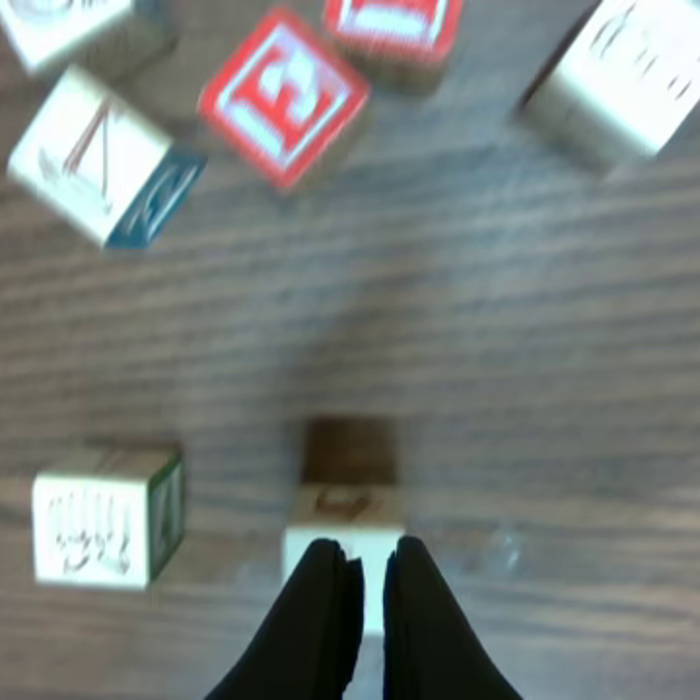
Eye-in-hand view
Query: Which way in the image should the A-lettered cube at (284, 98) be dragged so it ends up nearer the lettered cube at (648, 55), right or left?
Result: right
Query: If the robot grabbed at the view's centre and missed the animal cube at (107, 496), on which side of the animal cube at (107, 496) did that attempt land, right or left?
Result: right
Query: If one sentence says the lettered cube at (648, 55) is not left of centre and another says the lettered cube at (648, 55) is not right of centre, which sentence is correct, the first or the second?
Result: the first
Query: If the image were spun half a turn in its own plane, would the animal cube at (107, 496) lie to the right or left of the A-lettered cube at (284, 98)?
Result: right
